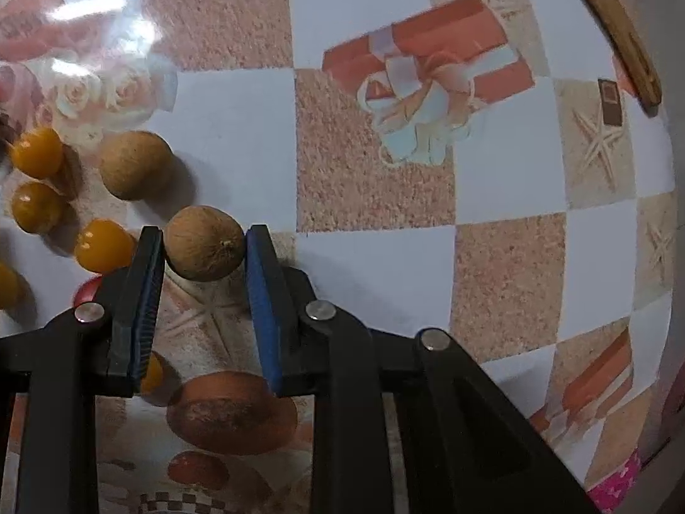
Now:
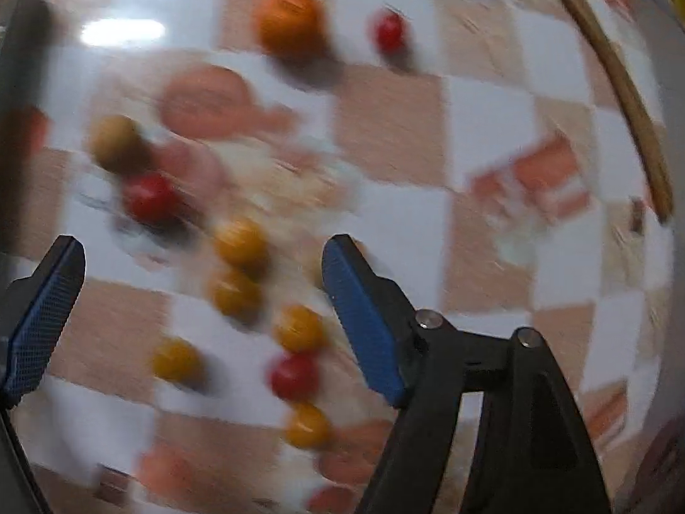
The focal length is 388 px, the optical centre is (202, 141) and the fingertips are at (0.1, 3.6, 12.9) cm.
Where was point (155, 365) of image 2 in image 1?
out of view
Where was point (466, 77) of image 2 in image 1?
out of view
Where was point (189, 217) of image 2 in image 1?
[9, 137]
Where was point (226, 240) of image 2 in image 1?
[16, 148]
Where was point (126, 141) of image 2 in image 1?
out of view
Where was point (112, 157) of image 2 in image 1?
out of view
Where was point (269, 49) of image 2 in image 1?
out of view
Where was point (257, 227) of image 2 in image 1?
[60, 136]
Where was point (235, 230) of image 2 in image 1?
[25, 137]
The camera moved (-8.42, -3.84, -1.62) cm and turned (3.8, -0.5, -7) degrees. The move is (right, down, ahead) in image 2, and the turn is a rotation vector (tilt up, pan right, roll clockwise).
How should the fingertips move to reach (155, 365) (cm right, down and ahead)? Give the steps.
In image 1: out of view, so can't triangulate
Depth ~ 14.9 cm
Right of the camera ~ -2.1 cm
Down from the camera ~ 9.8 cm
Offset = (right, down, depth) - fingertips = (-2.1, 9.8, 14.9) - (0.1, 3.6, 12.9) = (-2.2, 6.2, 2.0) cm
Between the fingers? no
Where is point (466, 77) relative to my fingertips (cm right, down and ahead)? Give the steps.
In image 1: out of view, so can't triangulate
Depth ~ 17.9 cm
Right of the camera ~ 14.9 cm
Down from the camera ~ -3.6 cm
Offset = (right, down, depth) - fingertips = (14.9, -3.6, 17.9) - (0.1, 3.6, 12.9) = (14.8, -7.2, 5.0) cm
Between the fingers? no
